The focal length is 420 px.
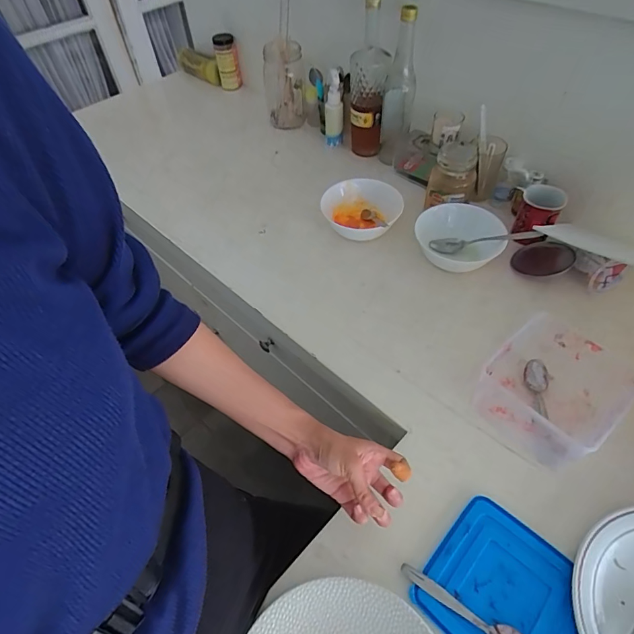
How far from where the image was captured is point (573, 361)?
0.540 metres

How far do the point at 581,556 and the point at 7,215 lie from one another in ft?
1.792

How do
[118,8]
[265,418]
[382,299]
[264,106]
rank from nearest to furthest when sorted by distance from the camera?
1. [265,418]
2. [382,299]
3. [264,106]
4. [118,8]

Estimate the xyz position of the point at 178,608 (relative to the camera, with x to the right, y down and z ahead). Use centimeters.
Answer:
(-9.0, 19.0, 27.3)

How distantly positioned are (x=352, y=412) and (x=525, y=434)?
8.95 inches

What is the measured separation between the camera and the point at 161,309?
1.247 ft

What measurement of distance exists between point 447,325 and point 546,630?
36.4 cm

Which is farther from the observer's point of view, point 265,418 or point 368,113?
point 368,113

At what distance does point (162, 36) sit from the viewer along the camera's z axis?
175.3 centimetres

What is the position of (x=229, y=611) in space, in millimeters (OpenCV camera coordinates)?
(-79, 266, 378)

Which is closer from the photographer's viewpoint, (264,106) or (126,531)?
(126,531)

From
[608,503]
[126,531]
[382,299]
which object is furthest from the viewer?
[382,299]

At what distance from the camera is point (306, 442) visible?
410 mm

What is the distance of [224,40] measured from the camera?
3.339ft

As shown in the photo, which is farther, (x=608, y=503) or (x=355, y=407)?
(x=355, y=407)

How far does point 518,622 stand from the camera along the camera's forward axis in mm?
399

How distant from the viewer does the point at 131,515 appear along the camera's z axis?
0.226 metres

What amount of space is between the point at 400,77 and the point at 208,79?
0.626 metres

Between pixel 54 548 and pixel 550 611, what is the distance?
441 mm

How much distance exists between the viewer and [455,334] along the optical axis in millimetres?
608

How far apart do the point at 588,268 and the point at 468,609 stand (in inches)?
20.50

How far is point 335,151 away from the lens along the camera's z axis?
92.7 cm

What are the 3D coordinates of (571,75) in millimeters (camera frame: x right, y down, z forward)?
(449, -427, 740)
